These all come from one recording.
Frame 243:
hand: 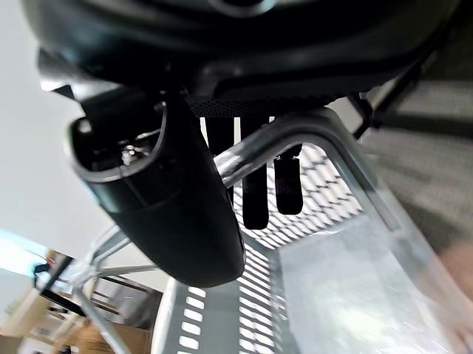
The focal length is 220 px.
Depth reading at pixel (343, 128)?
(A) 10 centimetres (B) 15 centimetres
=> A
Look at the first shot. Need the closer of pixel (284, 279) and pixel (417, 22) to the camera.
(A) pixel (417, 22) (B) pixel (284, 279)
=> A
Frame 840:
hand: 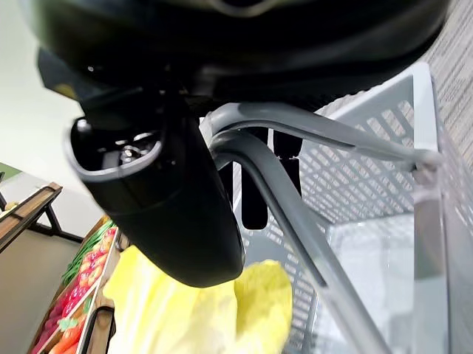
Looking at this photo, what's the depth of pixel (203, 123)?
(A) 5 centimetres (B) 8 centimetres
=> B
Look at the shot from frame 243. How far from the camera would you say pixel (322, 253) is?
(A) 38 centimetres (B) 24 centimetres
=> A
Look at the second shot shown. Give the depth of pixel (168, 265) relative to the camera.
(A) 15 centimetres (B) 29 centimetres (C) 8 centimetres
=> C
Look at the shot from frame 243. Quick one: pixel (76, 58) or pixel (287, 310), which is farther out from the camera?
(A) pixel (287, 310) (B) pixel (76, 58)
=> A
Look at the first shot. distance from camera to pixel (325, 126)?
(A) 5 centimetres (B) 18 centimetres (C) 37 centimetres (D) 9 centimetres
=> D
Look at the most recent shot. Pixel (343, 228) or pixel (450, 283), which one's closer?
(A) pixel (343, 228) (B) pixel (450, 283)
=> B
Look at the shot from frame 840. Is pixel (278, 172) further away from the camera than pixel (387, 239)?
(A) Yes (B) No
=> B
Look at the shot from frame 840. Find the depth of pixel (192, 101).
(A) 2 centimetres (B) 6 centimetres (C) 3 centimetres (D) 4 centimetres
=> B
